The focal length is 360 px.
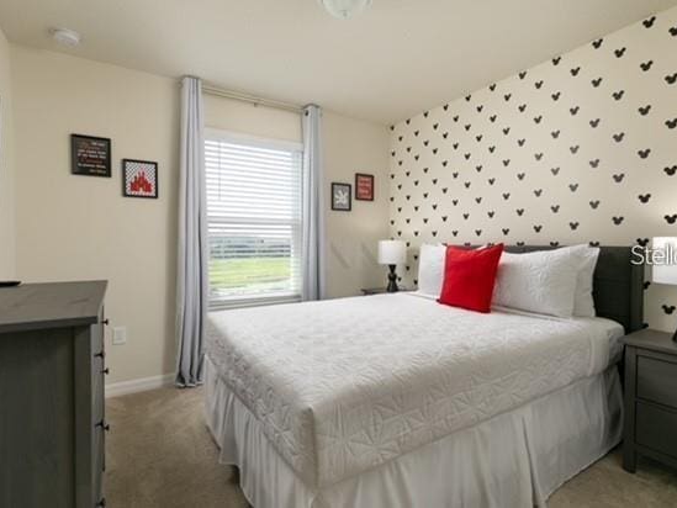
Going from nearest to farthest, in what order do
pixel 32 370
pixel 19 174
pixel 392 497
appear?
pixel 32 370
pixel 392 497
pixel 19 174

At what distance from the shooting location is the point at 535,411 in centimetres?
166

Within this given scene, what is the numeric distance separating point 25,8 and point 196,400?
8.61ft

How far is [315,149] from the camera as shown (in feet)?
11.5

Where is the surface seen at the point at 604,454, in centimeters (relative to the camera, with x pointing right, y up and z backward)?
(147, -110, -193)

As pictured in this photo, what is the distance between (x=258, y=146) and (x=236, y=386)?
2371 mm

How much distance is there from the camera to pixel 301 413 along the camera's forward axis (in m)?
1.08

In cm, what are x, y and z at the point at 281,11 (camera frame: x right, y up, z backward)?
(-32, 138, -208)

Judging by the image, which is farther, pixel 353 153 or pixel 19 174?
pixel 353 153

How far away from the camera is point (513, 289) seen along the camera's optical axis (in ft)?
7.54

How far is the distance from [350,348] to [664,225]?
77.7 inches

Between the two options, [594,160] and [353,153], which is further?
[353,153]

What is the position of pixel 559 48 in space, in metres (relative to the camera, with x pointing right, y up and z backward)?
(1.52, 1.41, -2.41)

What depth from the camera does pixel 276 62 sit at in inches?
105

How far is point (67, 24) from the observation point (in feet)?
7.38

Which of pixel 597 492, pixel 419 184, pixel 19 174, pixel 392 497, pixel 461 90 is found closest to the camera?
pixel 392 497

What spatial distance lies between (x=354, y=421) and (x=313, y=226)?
250 centimetres

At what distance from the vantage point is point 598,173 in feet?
7.55

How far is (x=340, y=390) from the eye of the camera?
1.16m

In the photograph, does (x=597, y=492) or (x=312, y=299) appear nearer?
(x=597, y=492)

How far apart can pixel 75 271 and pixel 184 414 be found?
1307mm

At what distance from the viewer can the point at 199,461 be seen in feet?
6.46

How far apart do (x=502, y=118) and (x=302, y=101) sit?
70.2 inches
